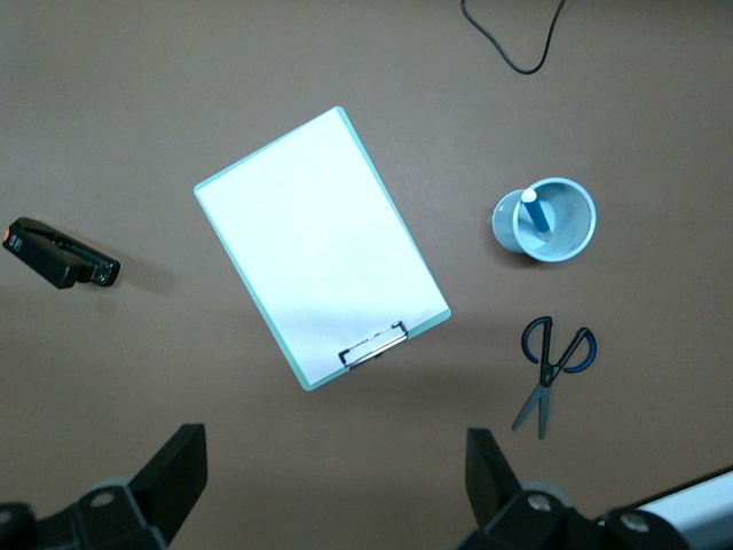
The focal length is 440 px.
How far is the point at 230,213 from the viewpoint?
1.911ft

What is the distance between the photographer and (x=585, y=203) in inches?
18.82

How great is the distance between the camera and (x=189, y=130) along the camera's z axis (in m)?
0.578

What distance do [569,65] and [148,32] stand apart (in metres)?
0.544

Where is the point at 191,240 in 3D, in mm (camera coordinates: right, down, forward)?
(-236, -49, 588)

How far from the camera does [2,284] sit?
0.600 m

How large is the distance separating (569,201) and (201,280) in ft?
1.548

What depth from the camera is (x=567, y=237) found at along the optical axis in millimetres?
518

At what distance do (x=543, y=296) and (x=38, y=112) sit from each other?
70.9cm

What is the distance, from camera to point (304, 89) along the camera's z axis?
570 millimetres

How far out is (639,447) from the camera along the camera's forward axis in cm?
58.7

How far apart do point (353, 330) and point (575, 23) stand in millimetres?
482

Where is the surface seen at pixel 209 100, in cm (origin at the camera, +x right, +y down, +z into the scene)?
(-20.9, -23.0, 57.4)

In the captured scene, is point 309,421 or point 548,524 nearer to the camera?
point 548,524

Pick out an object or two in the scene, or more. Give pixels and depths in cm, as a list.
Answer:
- scissors (553, 368): 58.0 cm
- black stapler (61, 253): 52.2 cm
- blue marker (531, 214): 49.5 cm

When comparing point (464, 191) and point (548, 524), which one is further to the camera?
point (464, 191)

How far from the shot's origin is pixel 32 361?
1.991 feet

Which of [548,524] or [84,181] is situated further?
[84,181]
